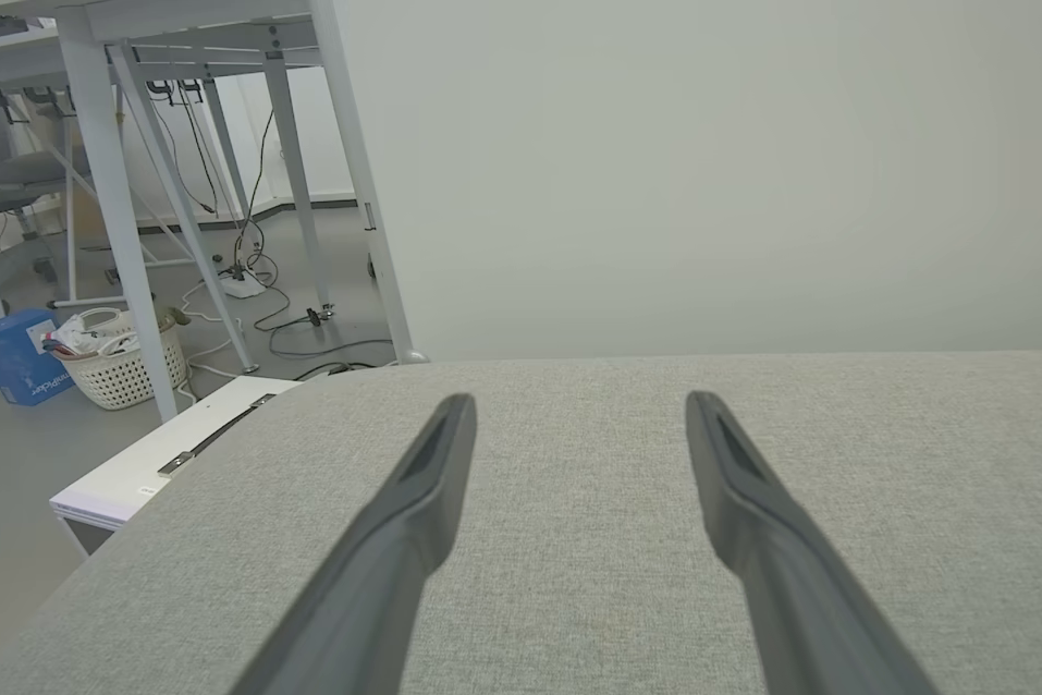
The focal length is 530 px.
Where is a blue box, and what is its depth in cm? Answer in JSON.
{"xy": [28, 372], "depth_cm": 128.9}
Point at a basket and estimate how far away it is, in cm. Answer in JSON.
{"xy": [110, 377], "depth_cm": 121.2}
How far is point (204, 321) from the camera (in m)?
1.644
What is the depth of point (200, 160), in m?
2.283
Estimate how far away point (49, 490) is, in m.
1.008
